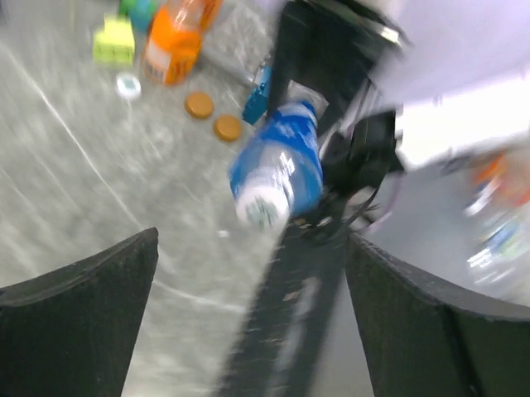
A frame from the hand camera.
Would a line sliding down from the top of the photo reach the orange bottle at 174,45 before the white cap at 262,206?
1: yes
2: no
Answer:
1: yes
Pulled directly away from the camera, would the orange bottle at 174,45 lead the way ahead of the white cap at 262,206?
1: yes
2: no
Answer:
1: yes
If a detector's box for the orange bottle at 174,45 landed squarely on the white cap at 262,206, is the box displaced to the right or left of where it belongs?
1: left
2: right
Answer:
2: right
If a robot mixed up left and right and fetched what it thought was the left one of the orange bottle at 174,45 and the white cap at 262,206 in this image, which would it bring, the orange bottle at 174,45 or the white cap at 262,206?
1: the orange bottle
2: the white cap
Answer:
2: the white cap
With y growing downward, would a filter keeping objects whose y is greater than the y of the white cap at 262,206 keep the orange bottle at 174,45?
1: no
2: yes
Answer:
1: no
